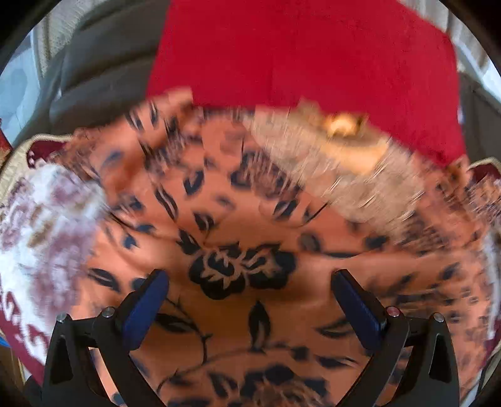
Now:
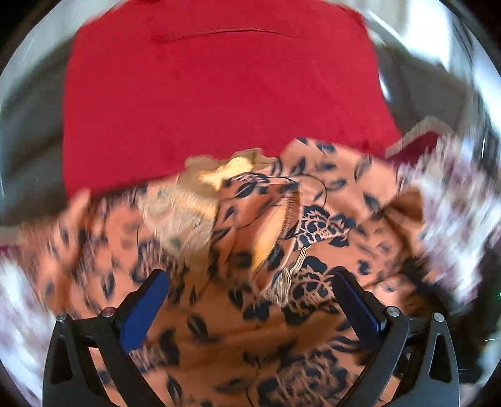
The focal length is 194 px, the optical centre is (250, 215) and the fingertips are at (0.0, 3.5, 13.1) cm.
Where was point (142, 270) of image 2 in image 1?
[245, 175]
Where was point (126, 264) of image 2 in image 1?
[224, 165]
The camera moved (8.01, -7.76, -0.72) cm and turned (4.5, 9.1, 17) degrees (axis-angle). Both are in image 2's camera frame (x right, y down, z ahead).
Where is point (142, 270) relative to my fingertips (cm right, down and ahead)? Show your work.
In image 1: (245, 175)
Lens distortion: too large to triangulate
Estimated depth ≈ 18.9 cm
Right of the camera ≈ -12.2 cm
Down from the camera ≈ 6.2 cm
Offset = (right, down, depth) − fingertips = (-12.2, 6.2, 18.9) − (0.0, 3.5, 13.1) = (-12.2, 2.7, 5.8) cm
Would the fingertips close on that exact spot? no
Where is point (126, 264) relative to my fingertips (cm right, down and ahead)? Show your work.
In image 1: (224, 165)
Lens distortion: too large to triangulate
Estimated depth ≈ 18.9 cm
Right of the camera ≈ -14.6 cm
Down from the camera ≈ 5.7 cm
Offset = (right, down, depth) − fingertips = (-14.6, 5.7, 18.9) − (0.0, 3.5, 13.1) = (-14.6, 2.2, 5.8) cm
Would the fingertips close on that exact spot? no
